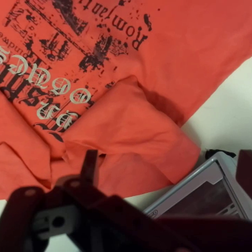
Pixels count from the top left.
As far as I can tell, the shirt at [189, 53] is 30.2 cm from the camera.
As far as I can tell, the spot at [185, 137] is 33.7 cm from the camera.
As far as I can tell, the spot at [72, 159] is 36.1 cm from the camera.
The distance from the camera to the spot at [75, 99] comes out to 32.5 cm.
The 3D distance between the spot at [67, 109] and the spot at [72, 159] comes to 7.5 cm.
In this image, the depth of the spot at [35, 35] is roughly 28.1 cm.
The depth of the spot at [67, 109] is 33.1 cm.
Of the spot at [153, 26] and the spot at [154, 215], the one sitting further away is the spot at [154, 215].
